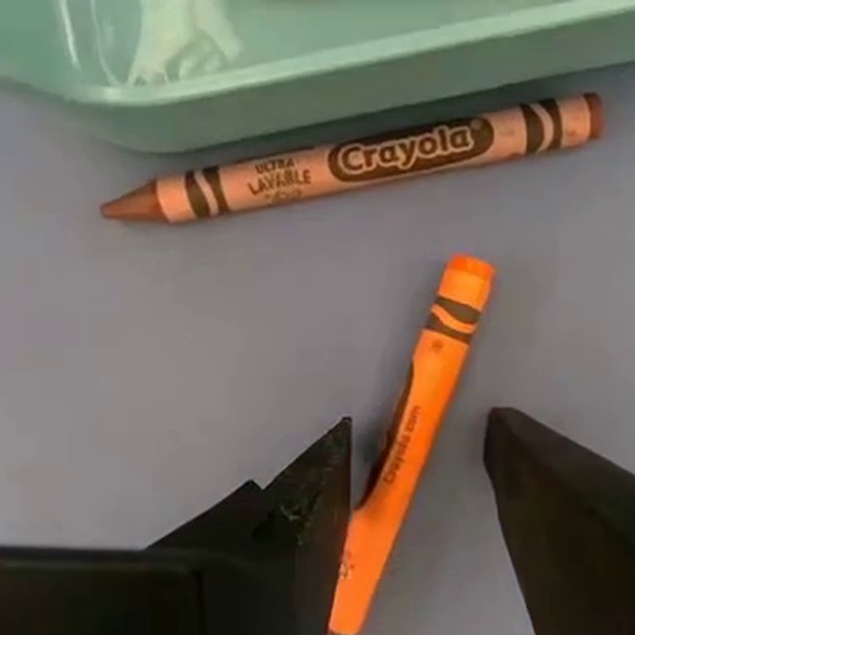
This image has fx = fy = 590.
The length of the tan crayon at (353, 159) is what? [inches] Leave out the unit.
3.4
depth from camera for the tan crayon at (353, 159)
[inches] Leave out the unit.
3.9
